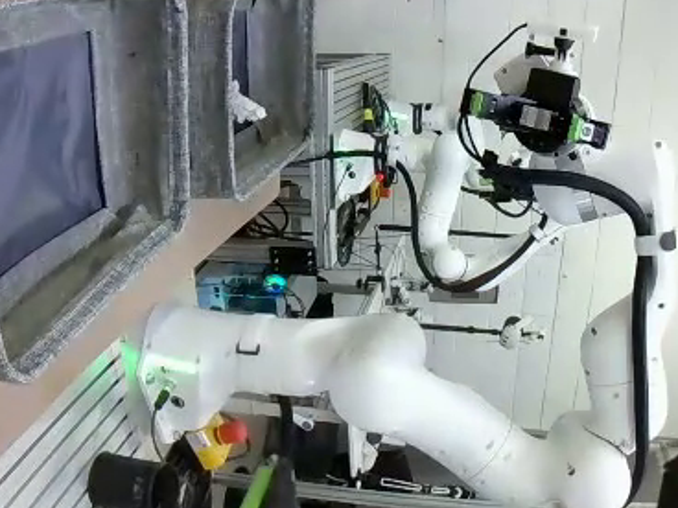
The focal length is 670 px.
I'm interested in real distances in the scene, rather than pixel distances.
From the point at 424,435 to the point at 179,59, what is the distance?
1.837 feet

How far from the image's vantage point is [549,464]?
82.9 cm

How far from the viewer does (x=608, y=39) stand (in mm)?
3093

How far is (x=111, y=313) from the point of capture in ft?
2.012

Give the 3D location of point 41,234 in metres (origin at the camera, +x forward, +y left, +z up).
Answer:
(0.495, 0.236, 0.018)

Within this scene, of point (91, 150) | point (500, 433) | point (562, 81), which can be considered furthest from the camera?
point (500, 433)

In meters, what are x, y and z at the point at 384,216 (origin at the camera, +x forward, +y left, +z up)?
(2.709, -0.181, 0.154)

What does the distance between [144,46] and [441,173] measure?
1.495 meters

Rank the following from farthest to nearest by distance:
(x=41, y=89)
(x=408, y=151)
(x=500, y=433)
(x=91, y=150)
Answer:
(x=408, y=151)
(x=500, y=433)
(x=91, y=150)
(x=41, y=89)

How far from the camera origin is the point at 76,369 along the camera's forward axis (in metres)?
0.556

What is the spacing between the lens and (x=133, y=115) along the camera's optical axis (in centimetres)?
57.8

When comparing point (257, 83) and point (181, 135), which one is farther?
point (257, 83)

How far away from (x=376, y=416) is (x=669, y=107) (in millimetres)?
2976

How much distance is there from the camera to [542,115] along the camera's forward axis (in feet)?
2.227

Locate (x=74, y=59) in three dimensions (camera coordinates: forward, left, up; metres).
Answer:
(0.509, 0.221, 0.160)

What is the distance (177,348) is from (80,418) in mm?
179

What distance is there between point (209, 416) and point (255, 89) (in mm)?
482

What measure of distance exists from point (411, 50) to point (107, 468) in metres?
3.000

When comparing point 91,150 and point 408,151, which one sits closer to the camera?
point 91,150

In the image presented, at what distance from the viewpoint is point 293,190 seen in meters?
2.141

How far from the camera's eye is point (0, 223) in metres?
0.445

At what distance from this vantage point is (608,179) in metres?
0.752

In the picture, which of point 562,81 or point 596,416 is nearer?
point 562,81
